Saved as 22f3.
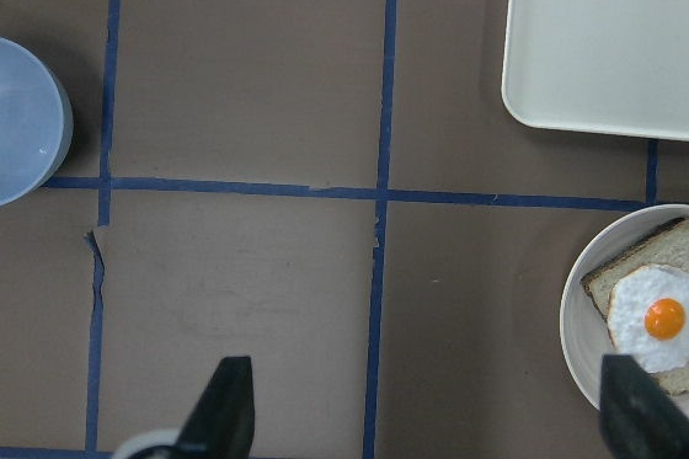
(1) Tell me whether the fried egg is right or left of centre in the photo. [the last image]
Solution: Right
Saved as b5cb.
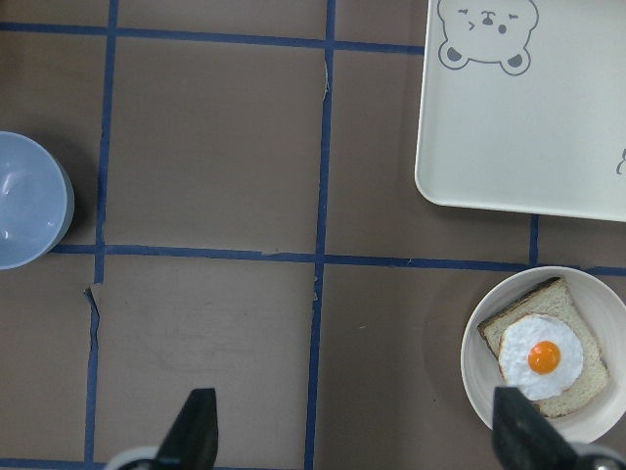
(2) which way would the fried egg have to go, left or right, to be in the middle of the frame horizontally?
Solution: Left
